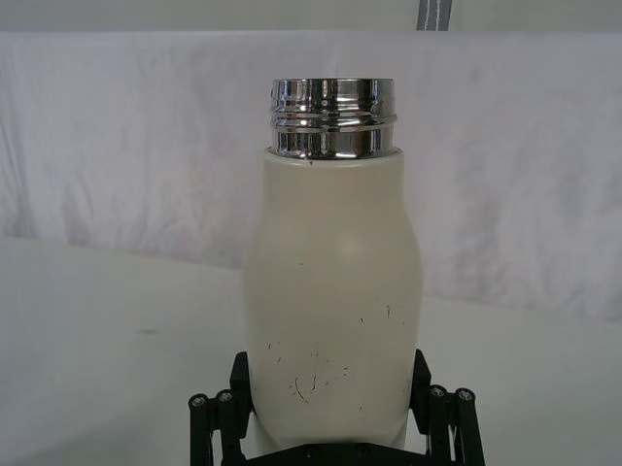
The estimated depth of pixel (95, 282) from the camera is 46.8 centimetres.
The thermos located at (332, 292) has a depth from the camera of 11.9 centimetres.
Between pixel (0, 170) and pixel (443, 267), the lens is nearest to pixel (443, 267).
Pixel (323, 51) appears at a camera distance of 46.9 centimetres.
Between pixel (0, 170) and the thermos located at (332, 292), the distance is 77.5 centimetres.
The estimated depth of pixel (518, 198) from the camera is 46.7 centimetres.
